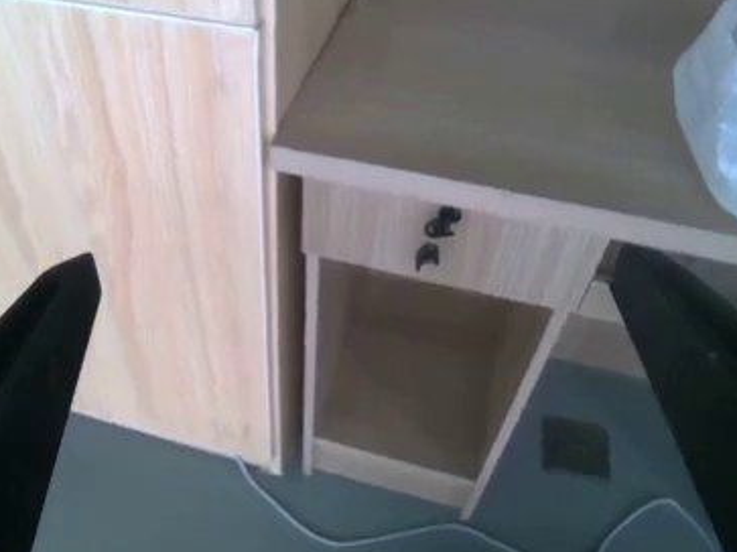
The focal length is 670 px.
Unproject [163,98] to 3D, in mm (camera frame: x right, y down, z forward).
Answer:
(-184, -159, 583)

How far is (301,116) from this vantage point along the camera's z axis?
24.94 inches

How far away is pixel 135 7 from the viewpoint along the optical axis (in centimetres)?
52.8

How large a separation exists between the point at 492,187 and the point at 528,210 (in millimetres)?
37

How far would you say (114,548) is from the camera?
37.78 inches

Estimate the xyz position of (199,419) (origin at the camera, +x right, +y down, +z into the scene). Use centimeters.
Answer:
(-25.0, 21.3, 95.4)

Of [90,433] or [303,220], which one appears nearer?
[303,220]

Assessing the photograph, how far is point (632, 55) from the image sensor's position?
75.2 cm

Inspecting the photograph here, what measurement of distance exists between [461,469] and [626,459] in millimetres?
334

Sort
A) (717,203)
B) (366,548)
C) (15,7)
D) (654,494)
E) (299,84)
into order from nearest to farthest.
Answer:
(15,7), (717,203), (299,84), (366,548), (654,494)

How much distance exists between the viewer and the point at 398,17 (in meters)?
0.77

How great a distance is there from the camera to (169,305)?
0.78 metres

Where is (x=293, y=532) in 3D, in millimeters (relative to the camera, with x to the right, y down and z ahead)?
(-119, 403, 1019)

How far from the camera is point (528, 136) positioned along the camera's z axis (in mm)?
642

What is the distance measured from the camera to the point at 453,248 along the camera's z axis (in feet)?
2.15

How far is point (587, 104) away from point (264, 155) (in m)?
0.32

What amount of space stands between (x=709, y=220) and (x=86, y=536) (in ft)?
3.02

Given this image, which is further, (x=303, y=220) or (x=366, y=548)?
(x=366, y=548)

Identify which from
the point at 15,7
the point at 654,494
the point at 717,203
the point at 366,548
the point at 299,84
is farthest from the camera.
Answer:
the point at 654,494

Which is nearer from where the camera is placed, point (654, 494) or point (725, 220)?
point (725, 220)

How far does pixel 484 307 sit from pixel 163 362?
57.6cm

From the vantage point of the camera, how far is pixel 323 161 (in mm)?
599

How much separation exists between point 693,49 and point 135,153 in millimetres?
512
